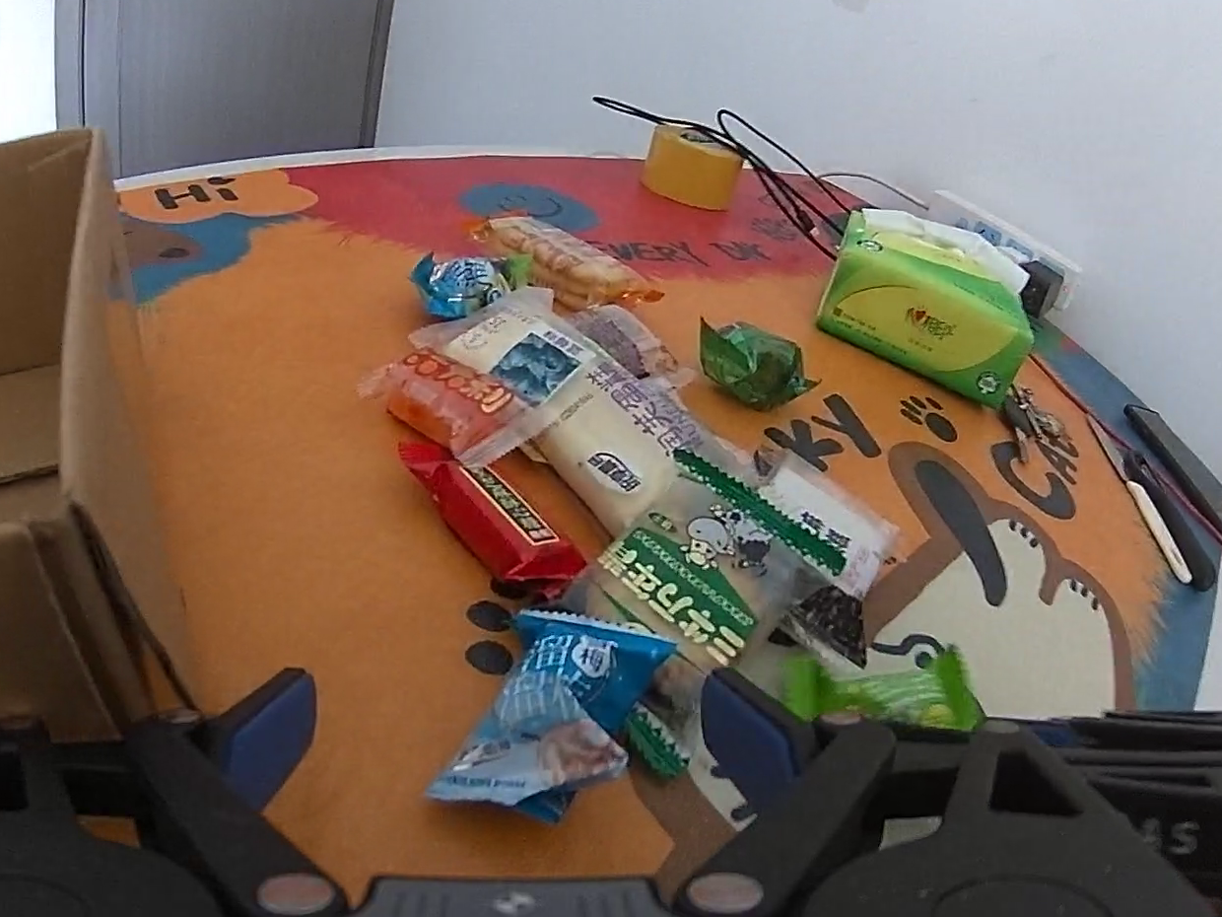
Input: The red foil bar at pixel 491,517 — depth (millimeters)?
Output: Its depth is about 221 mm.
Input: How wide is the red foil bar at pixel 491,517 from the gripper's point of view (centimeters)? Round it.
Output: roughly 2 cm
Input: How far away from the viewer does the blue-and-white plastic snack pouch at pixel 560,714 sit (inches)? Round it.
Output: It's 6 in away.
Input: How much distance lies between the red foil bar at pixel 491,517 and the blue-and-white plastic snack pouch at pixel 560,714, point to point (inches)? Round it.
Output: About 3 in, straight-line.
